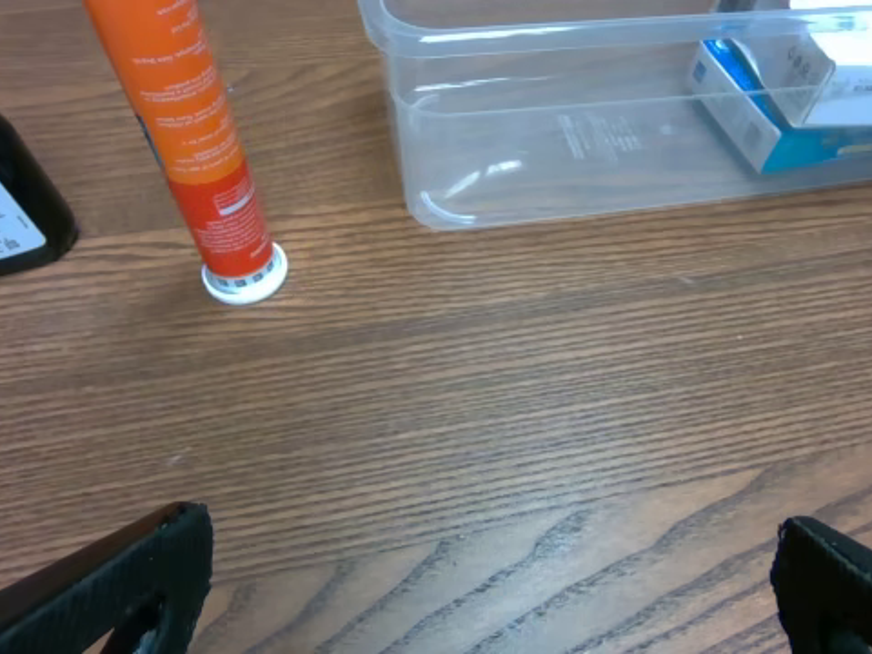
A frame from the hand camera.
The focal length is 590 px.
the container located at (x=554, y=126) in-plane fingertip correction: 3 cm right and 4 cm up
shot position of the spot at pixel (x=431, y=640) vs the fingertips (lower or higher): Lower
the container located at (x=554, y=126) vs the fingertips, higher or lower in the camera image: Higher
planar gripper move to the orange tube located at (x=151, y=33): 9 cm left and 7 cm up
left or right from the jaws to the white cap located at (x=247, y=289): Left
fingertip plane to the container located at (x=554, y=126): 17 cm
